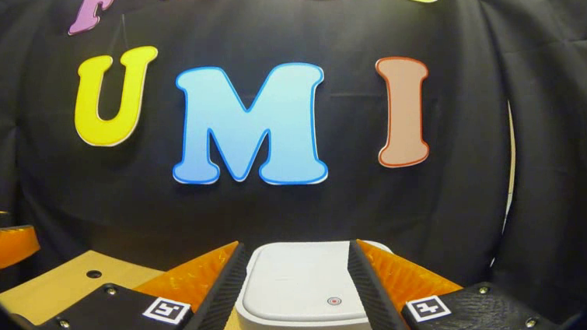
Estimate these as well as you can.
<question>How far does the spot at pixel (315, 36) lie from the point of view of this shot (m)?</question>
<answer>approx. 0.527 metres</answer>
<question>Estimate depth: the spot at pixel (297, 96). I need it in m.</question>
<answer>approx. 0.523 metres</answer>
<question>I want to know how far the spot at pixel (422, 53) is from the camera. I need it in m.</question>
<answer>approx. 0.539 metres</answer>
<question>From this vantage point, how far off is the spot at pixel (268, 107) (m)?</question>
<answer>approx. 0.522 metres</answer>
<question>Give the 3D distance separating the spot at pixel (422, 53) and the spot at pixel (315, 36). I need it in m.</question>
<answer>approx. 0.298 metres</answer>
